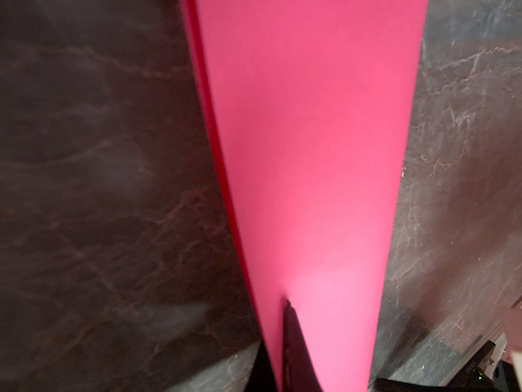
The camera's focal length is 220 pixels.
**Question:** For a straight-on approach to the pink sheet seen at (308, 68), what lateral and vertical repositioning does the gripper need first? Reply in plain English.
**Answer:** 0.8 centimeters to the right and 9.0 centimeters up in the end effector's frame.

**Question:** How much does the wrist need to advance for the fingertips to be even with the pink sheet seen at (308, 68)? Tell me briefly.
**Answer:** Estimated 1.6 centimeters.

